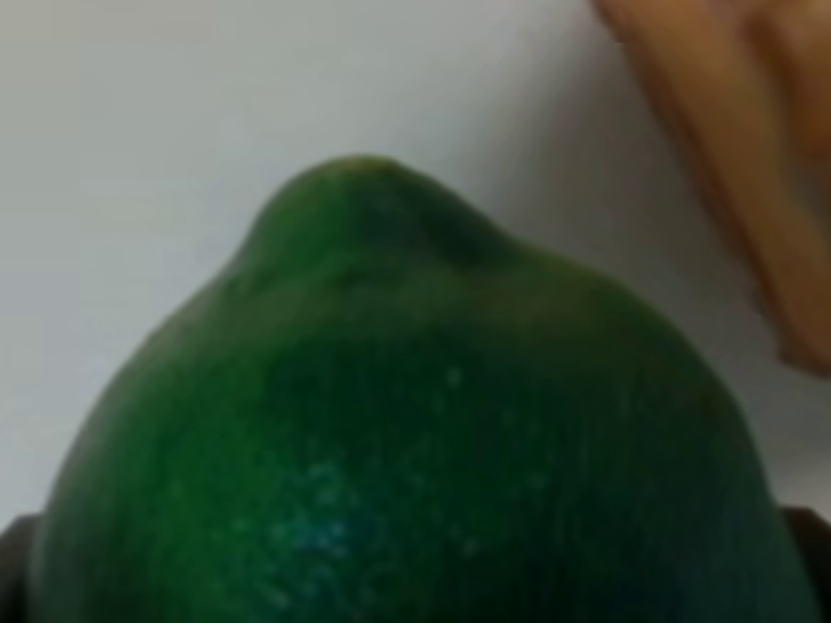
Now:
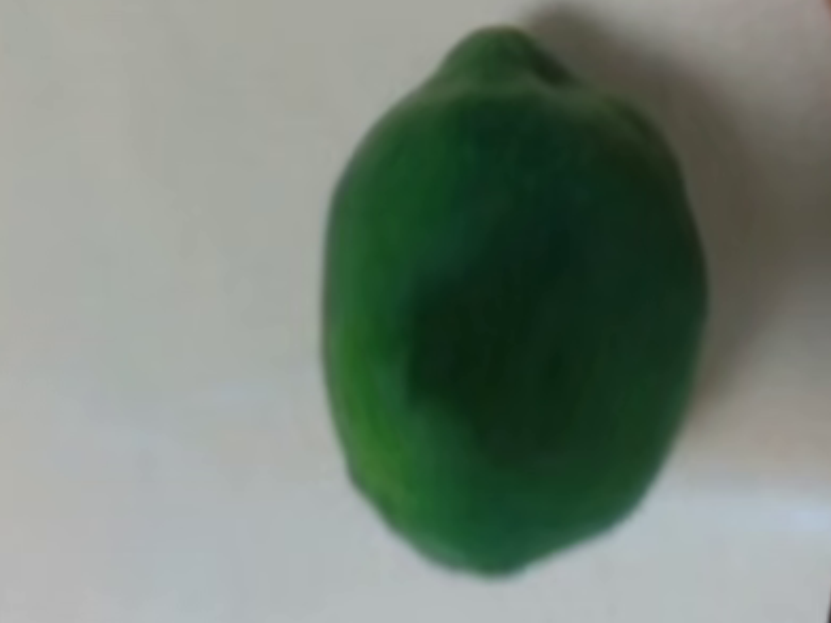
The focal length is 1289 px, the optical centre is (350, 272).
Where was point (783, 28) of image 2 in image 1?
[591, 86]
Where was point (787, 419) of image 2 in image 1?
hidden
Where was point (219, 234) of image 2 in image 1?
out of view
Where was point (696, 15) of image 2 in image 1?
[490, 72]
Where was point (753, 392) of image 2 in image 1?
hidden
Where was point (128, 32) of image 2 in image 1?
out of view
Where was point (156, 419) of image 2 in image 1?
out of view
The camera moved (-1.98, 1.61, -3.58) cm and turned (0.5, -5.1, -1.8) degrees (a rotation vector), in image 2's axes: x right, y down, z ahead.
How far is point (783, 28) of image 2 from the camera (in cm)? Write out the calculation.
In image 1: (591, 86)
Lens distortion: small
With the camera's turn undone = (591, 86) rotated by (-0.5, 5.1, 1.8) degrees = (717, 103)
Parallax in y = 103 - 28 = 75 px
Pixels from centre = 103 - 272 = -169 px
Depth = (focal length * move down - pixels from centre * move ahead) / parallax = (1289 * 1.61 - (-169) * (-3.58)) / 75 = (2075.29 - 605.02) / 75 = 1470.27 / 75 = 19.6 cm
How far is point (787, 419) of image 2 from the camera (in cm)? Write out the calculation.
In image 1: hidden, so can't triangulate
Estimated depth ≈ 21.1 cm
